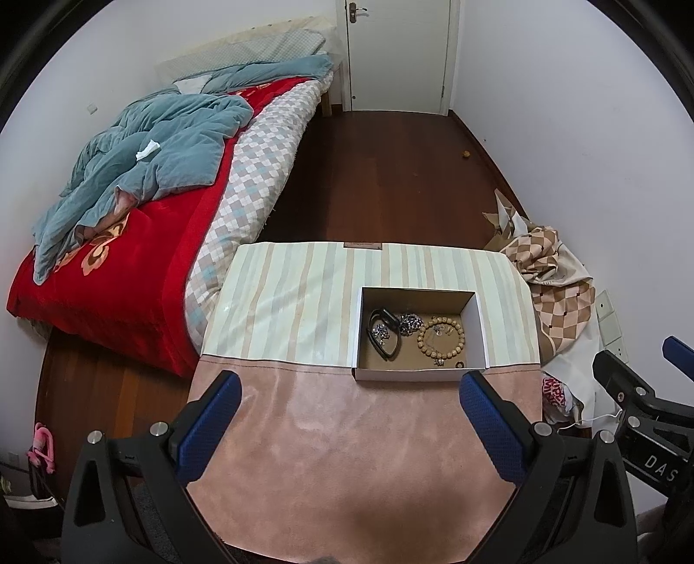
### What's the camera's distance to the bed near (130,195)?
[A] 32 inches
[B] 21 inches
B

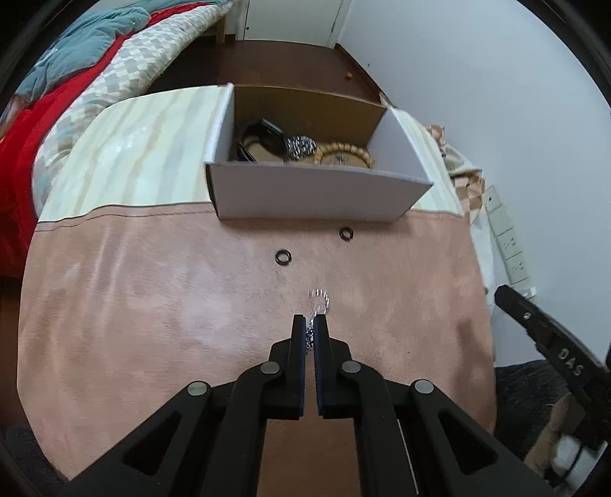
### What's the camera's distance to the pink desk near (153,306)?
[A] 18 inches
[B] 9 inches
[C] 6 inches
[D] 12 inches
C

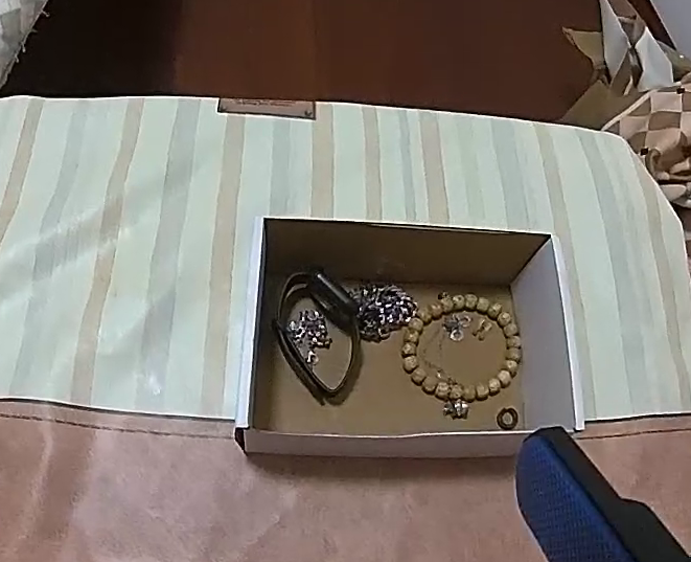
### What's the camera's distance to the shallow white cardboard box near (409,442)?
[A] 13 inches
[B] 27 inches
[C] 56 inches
A

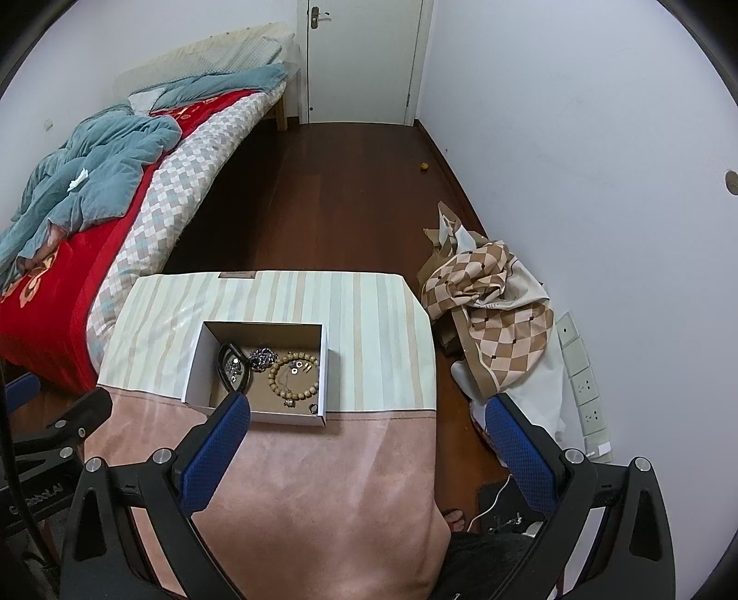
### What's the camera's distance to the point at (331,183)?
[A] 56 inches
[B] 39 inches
A

